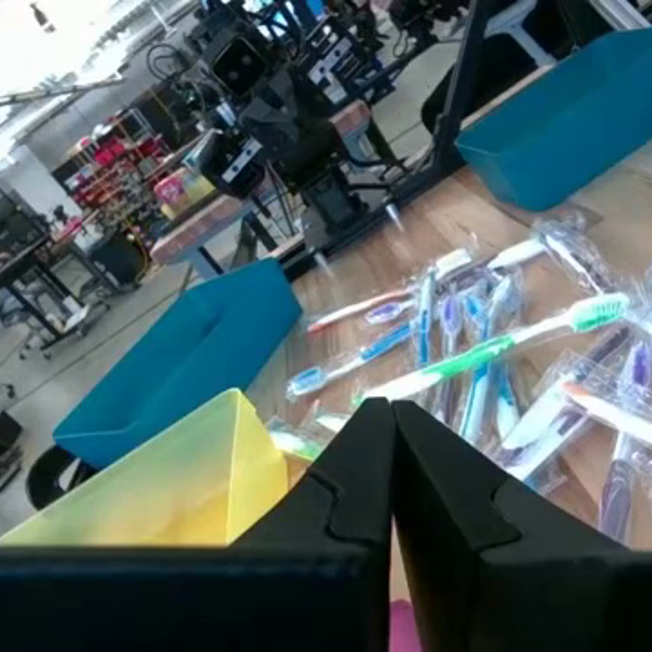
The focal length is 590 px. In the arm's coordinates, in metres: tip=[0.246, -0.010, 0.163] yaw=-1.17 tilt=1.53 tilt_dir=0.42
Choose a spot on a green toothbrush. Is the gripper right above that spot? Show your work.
Green toothbrush: at (598, 310)
Where the gripper would land: below the picture
Offset right in the picture ≈ 0.079 m
Offset up in the picture ≈ 0.223 m
Picture right, in the arm's axes = (cos(yaw), sin(yaw)) = (cos(-1.17), sin(-1.17)) = (0.390, -0.921)
Picture up, in the arm's axes = (-sin(yaw), cos(yaw)) = (0.921, 0.390)
Move = offset right · picture right + offset up · picture up = 0.079 · (0.390, -0.921) + 0.223 · (0.921, 0.390) = (0.236, 0.014) m
Target = tip + move = (0.246, -0.010) + (0.236, 0.014) = (0.482, 0.004) m
Distance to move = √(0.236² + 0.014²) = 0.236 m
Lined up (within 0.02 m)? 0.236 ≥ 0.02, so no
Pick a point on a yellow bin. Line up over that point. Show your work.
Yellow bin: at (194, 486)
Where the gripper would land: below the picture
Offset right in the picture ≈ -0.245 m
Offset up in the picture ≈ 0.296 m
Picture right, in the arm's axes = (cos(yaw), sin(yaw)) = (cos(-1.17), sin(-1.17)) = (0.390, -0.921)
Picture up, in the arm's axes = (-sin(yaw), cos(yaw)) = (0.921, 0.390)
Move = offset right · picture right + offset up · picture up = -0.245 · (0.390, -0.921) + 0.296 · (0.921, 0.390) = (0.177, 0.341) m
Target = tip + move = (0.246, -0.010) + (0.177, 0.341) = (0.423, 0.331) m
Distance to move = √(0.177² + 0.341²) = 0.384 m
Lined up to begin with (within 0.02 m)? 0.384 ≥ 0.02, so no
